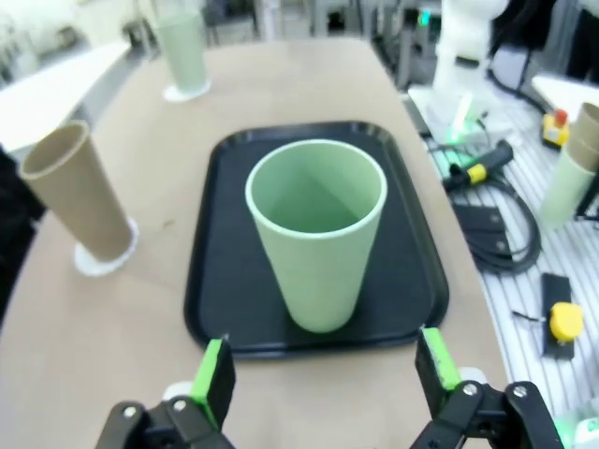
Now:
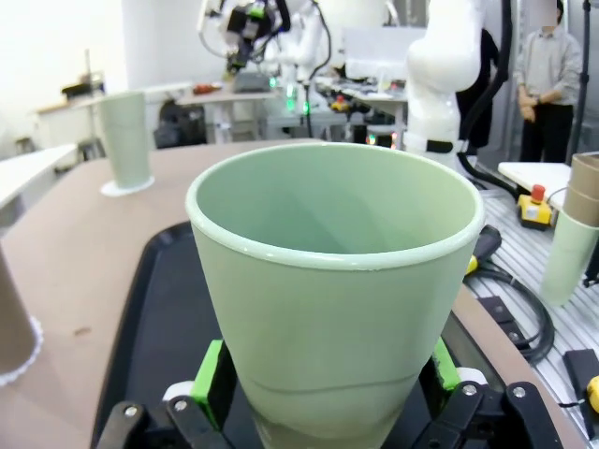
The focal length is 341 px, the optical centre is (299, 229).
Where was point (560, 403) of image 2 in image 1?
[525, 316]
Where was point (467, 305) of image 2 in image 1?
[444, 218]
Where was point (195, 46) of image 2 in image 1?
out of view
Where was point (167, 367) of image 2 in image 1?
[231, 245]
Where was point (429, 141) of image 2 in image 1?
[457, 57]
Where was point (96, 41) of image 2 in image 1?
out of view
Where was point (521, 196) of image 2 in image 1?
[546, 116]
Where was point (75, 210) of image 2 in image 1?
[144, 117]
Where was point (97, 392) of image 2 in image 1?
[184, 265]
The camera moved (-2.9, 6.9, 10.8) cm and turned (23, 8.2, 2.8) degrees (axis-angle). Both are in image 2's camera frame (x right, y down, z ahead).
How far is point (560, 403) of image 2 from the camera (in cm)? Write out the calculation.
Match in image 1: (525, 316)
Lens distortion: too large to triangulate
Depth by eye: about 29.7 cm
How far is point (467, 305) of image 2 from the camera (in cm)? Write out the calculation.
Match in image 1: (444, 218)
Lens distortion: too large to triangulate
Depth by eye: about 27.3 cm
